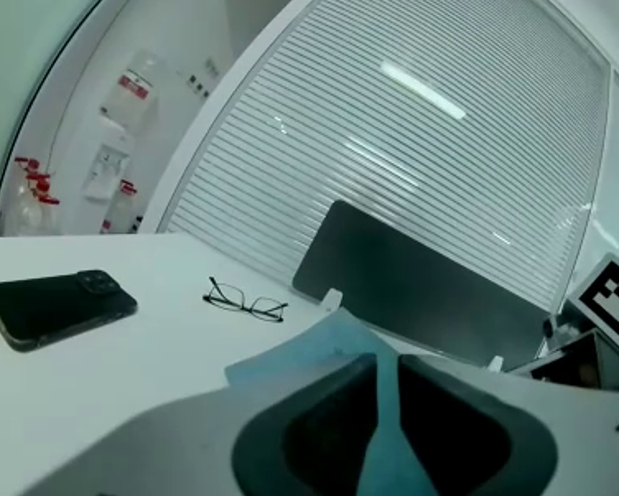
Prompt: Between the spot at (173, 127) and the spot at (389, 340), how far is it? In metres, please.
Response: 2.286 meters

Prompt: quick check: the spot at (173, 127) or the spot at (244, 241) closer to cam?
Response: the spot at (244, 241)

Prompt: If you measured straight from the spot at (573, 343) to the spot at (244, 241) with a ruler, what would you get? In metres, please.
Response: 0.647 meters

